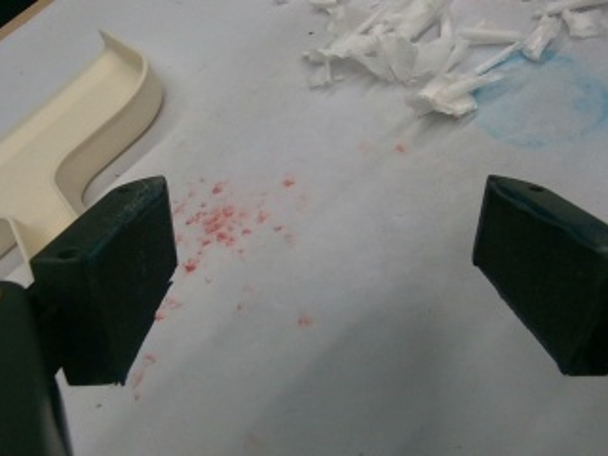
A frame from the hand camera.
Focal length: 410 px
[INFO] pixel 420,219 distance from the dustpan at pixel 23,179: 21.2 centimetres
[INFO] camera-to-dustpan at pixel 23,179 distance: 22.4 centimetres
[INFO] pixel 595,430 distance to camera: 9.7 centimetres
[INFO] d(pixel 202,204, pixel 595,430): 14.8 centimetres
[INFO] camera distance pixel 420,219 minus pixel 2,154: -10.3 centimetres
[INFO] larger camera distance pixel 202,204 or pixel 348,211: pixel 202,204
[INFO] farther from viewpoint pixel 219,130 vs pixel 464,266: pixel 219,130
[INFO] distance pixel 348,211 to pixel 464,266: 4.4 centimetres
